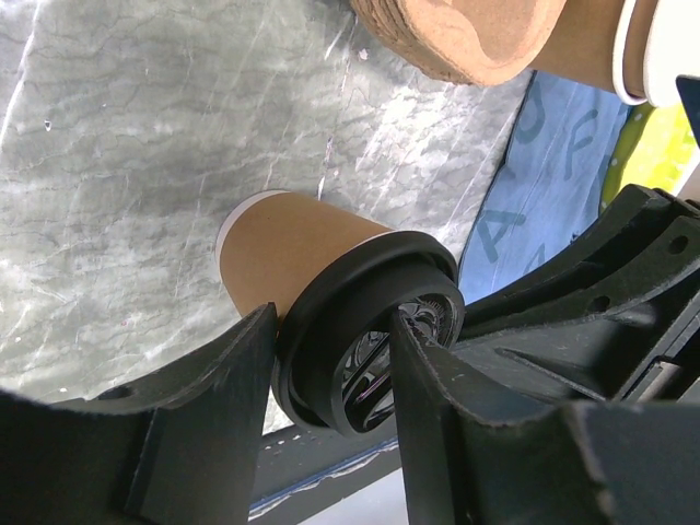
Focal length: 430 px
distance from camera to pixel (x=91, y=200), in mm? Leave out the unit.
172

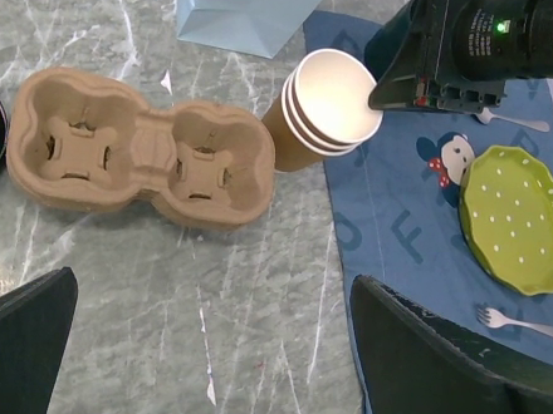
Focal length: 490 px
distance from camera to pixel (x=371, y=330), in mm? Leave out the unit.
129

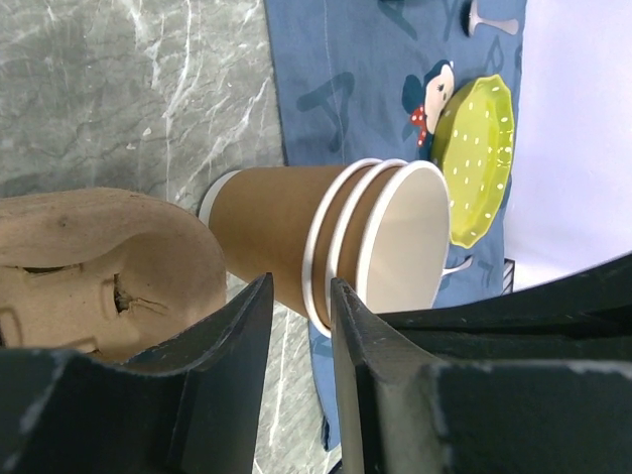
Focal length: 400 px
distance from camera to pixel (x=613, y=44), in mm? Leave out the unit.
490

